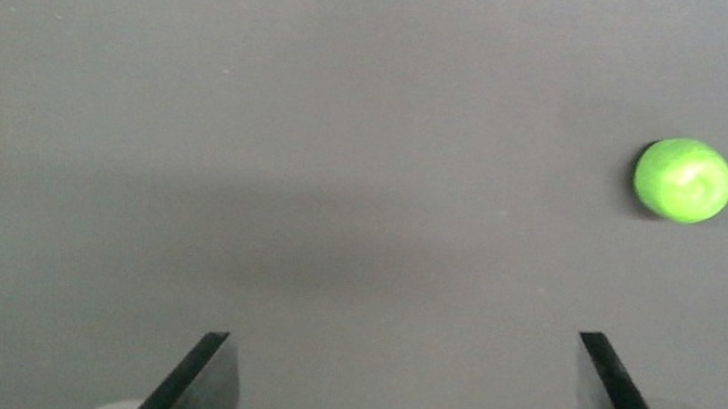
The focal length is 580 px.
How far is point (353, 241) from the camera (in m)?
0.559
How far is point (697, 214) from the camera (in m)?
0.475
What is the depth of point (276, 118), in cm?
53.9
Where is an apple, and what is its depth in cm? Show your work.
Position in the image: (685, 179)
Edge pixels: (682, 139), (682, 222)
Apparent span = 222 − 139 = 83 px
Physical span ≈ 7.1 cm
Distance = focal length × physical span ÷ apparent span = 580 × 7.1 ÷ 83 = 49.6 cm
